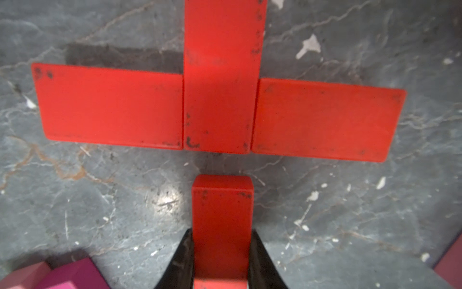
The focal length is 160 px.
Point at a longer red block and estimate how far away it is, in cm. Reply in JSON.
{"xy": [223, 25], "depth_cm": 6.2}
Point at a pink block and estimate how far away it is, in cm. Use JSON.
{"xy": [77, 275], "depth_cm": 9.6}
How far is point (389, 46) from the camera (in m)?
0.077
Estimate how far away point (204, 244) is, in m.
0.081
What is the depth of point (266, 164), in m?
0.091
